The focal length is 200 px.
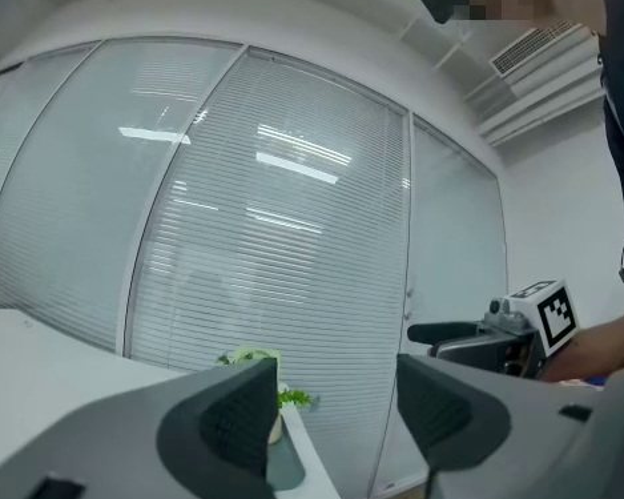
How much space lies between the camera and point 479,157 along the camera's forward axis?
1119 millimetres

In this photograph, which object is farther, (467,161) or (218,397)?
(467,161)

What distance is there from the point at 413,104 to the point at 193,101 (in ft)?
3.835

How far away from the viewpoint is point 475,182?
1.049 m

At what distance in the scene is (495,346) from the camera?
4.83 inches

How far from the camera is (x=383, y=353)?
657 millimetres

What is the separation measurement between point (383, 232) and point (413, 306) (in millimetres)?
327

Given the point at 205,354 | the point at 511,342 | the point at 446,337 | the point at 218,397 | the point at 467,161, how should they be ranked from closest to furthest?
the point at 218,397 → the point at 511,342 → the point at 446,337 → the point at 205,354 → the point at 467,161

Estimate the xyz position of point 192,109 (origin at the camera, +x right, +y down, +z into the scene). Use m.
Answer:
(-0.466, -0.536, 0.642)

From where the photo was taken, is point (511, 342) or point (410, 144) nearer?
point (511, 342)

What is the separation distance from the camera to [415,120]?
97.4 cm

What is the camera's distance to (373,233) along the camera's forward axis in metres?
0.747

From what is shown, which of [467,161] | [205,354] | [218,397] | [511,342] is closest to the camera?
[218,397]

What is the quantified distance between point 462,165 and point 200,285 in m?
1.526

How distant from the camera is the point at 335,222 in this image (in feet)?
2.344

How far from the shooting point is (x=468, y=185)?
1.013 metres

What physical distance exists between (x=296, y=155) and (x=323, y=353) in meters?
0.717

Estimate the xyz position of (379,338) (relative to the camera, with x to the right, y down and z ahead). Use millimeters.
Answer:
(247, 330, 667)

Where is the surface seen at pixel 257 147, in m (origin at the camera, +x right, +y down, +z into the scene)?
(-0.203, -0.374, 0.693)

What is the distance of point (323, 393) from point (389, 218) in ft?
2.313

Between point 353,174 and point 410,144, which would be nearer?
point 353,174

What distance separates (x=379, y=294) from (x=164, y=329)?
0.731 meters

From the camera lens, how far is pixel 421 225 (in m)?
0.820
